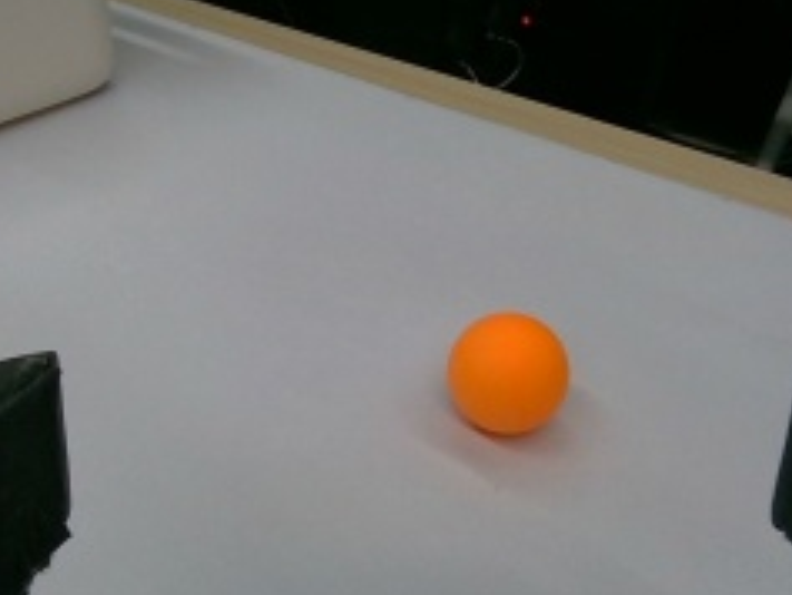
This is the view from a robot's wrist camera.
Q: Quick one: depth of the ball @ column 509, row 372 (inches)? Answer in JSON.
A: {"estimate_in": 8.7}
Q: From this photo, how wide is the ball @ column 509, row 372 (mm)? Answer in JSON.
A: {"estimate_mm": 38}
